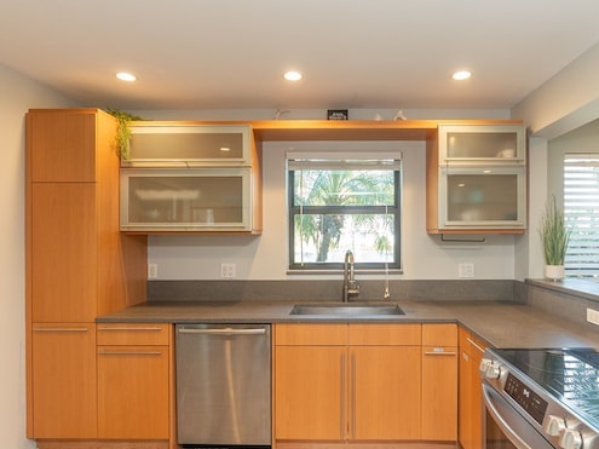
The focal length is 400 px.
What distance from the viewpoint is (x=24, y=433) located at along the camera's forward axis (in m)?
2.47

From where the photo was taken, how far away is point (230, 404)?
2470 mm

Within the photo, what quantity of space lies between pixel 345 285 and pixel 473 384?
1.14 metres

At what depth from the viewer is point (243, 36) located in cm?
206

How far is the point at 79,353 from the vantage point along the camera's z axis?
250cm

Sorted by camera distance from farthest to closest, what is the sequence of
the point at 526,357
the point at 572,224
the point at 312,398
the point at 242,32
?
the point at 572,224 > the point at 312,398 > the point at 242,32 > the point at 526,357

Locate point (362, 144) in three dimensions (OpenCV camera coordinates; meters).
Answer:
(0.50, -0.63, 3.21)

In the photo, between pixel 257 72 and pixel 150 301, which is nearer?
pixel 257 72

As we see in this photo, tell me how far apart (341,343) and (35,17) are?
89.9 inches

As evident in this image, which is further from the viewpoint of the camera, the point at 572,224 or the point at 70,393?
the point at 572,224

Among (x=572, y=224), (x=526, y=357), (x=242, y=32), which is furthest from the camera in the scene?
(x=572, y=224)

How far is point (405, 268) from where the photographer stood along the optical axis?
3.13 m

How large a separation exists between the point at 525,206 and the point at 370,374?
1587mm

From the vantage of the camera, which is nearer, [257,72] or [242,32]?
[242,32]

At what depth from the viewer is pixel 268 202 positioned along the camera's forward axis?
10.5 feet

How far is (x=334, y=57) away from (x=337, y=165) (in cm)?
106

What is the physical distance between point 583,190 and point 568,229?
1.06ft

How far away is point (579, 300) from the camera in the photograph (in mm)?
2225

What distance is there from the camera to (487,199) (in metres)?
2.81

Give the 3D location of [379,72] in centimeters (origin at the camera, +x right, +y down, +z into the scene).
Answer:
(48, -91, 246)

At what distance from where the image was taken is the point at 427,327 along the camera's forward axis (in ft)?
7.98

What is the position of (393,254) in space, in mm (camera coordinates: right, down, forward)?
(757, 246, 3197)

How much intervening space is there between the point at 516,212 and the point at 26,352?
10.9 ft
